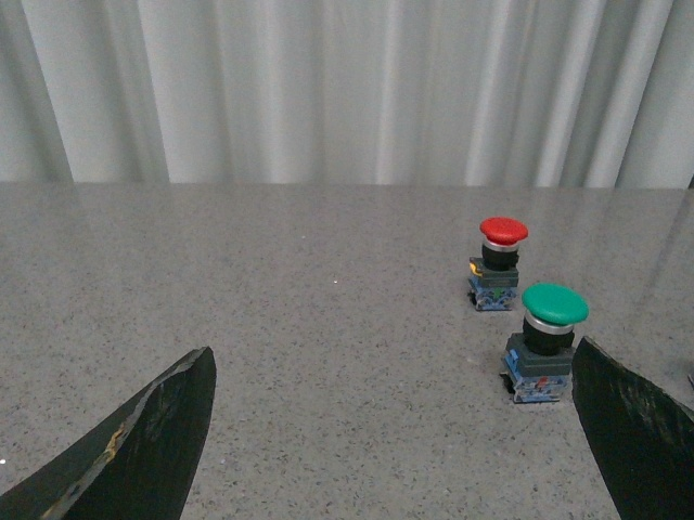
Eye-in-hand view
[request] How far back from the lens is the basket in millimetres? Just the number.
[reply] Not in view.
